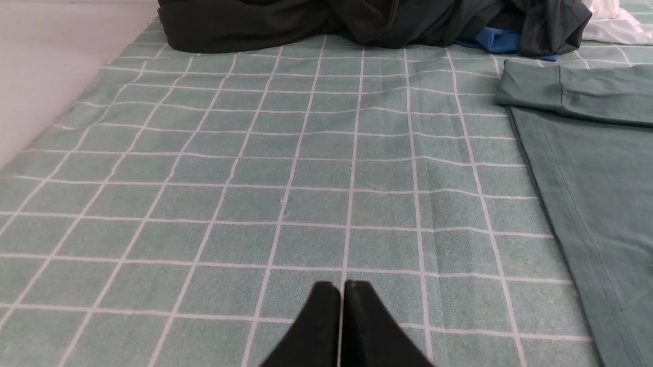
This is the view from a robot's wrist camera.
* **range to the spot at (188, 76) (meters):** 0.527
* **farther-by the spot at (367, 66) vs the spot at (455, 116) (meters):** 0.092
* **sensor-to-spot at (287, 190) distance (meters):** 0.366
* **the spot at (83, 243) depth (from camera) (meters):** 0.329
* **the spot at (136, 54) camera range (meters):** 0.578
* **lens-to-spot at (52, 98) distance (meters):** 0.524
